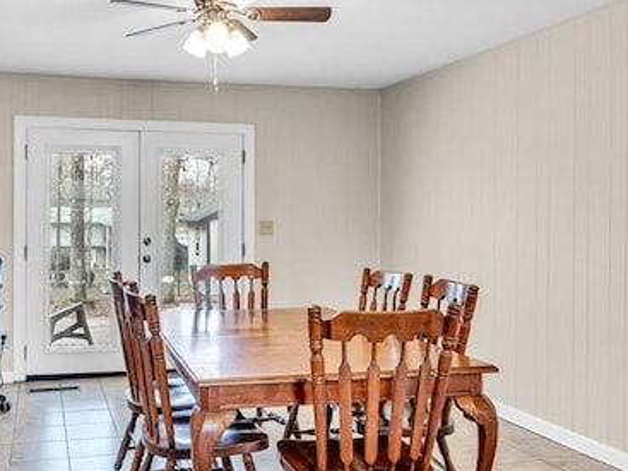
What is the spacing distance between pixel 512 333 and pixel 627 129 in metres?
1.39

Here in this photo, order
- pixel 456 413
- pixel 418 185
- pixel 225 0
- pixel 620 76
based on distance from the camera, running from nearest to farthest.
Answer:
pixel 225 0
pixel 620 76
pixel 456 413
pixel 418 185

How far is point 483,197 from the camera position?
15.1 feet

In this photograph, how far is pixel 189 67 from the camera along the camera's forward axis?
16.1 ft

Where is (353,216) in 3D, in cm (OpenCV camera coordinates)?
(31, -15, 593)

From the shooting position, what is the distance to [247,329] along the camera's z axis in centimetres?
306

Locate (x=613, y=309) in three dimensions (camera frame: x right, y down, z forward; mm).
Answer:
(1437, 355, 3605)

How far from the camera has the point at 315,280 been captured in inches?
230

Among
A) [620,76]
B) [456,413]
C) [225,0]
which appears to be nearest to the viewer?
[225,0]

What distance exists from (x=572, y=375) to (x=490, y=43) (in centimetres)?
195

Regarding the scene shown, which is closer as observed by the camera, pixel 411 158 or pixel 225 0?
pixel 225 0

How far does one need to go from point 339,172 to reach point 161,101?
1525 mm

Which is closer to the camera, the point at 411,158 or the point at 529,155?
the point at 529,155

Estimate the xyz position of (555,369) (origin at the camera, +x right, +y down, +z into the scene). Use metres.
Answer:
(1.29, 0.72, 4.00)

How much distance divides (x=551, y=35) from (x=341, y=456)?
2850 mm

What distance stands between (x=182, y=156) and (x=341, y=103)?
4.50ft

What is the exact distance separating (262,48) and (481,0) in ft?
4.75

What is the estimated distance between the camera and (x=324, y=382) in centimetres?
205

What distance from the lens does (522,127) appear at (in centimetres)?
425

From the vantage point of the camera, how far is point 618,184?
11.7 ft

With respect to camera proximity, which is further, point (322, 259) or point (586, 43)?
point (322, 259)

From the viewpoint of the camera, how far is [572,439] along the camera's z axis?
3.86 metres

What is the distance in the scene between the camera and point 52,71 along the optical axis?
494cm
